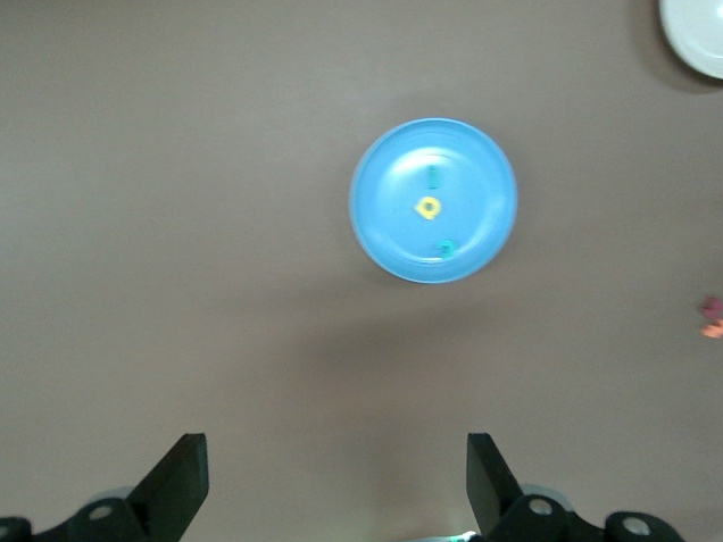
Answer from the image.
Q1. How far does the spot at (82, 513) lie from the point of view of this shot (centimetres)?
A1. That's 10.4 cm.

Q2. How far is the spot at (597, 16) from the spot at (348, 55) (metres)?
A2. I'd say 0.291 m.

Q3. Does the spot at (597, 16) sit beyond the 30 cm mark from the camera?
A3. Yes.

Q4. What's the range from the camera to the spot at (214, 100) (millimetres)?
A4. It's 531 mm away.

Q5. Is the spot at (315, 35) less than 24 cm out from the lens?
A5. No.

